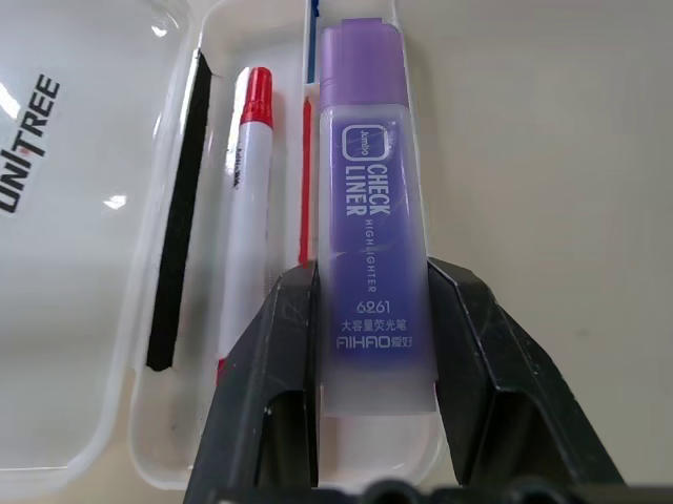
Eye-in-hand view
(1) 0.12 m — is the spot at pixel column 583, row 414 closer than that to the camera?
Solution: Yes.
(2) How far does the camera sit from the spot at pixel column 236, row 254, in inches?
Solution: 5.5
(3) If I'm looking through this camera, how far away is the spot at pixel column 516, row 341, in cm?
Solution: 6.7
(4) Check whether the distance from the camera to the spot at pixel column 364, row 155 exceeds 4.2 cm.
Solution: Yes.
